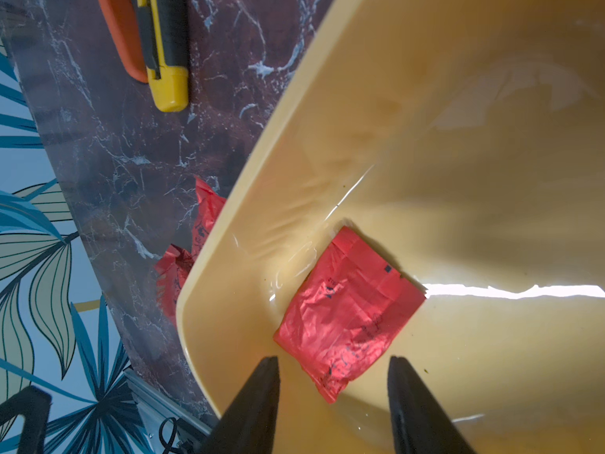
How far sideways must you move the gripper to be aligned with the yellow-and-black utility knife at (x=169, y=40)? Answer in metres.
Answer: 0.104 metres left
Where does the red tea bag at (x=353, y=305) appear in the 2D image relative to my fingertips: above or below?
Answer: above
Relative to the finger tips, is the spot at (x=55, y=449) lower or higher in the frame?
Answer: lower
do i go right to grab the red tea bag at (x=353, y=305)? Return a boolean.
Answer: true
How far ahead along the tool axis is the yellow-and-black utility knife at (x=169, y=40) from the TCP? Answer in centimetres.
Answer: 13.4 centimetres
